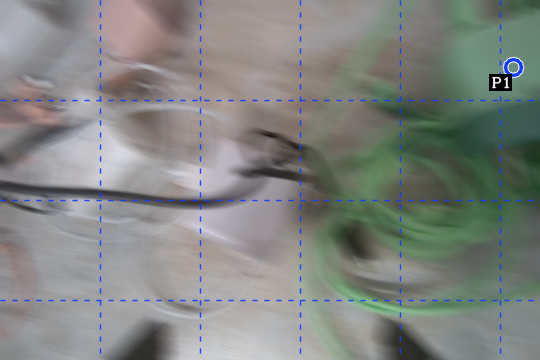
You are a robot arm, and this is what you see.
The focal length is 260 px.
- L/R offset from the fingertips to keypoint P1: Right: 3.7 in
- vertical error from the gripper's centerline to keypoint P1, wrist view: Up: 3.1 in
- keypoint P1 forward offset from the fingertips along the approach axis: 1.9 in
